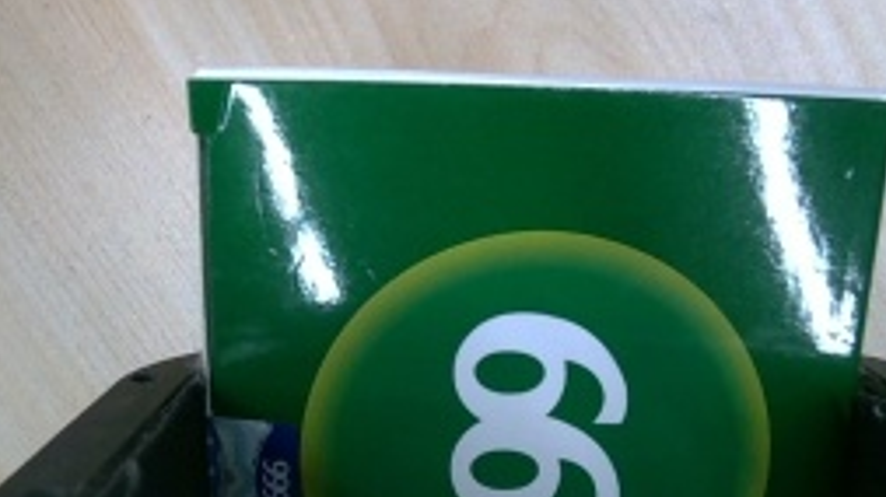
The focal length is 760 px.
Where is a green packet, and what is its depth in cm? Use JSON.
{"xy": [537, 267], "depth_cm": 7.5}
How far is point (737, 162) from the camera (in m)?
0.07
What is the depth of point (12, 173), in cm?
15.6
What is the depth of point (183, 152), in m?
0.15
